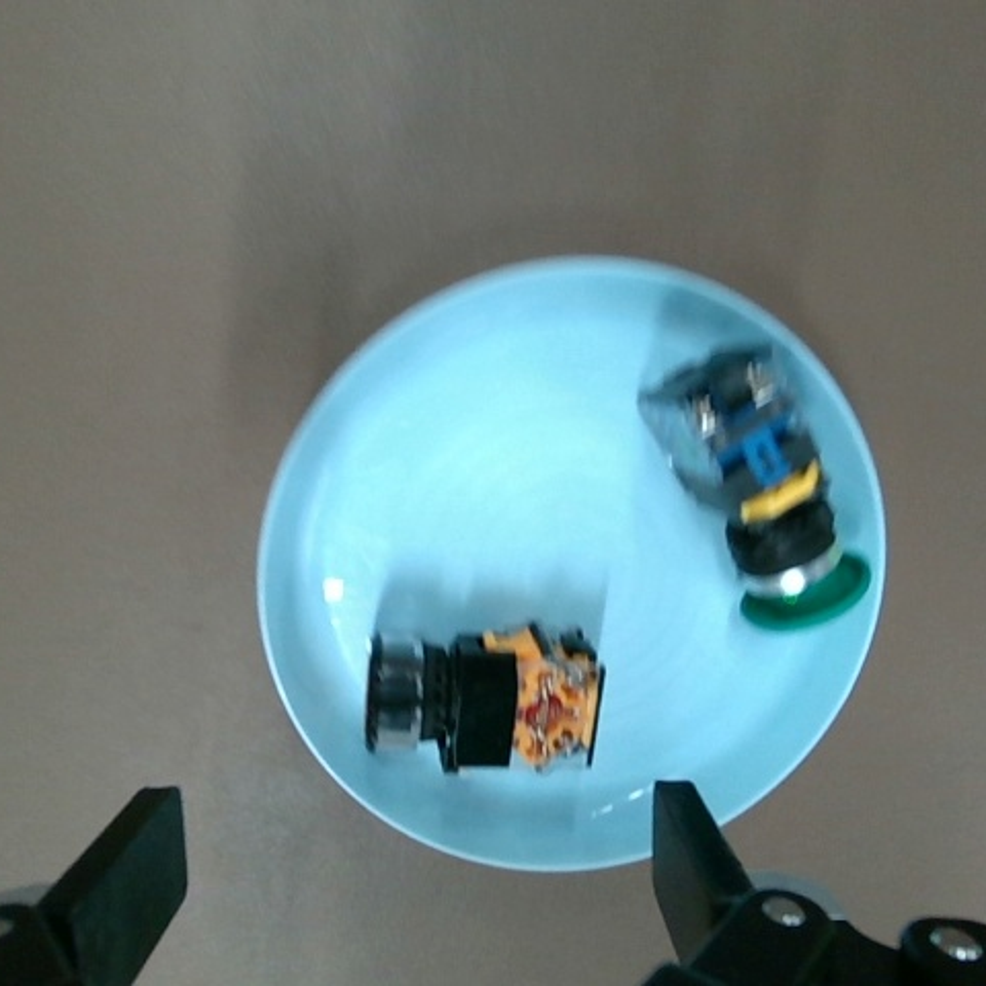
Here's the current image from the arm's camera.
Please identify which of the switch at [487, 701] and the dish at [467, 494] is closest to the gripper fingertips. Reply in plain English.
Answer: The answer is the switch.
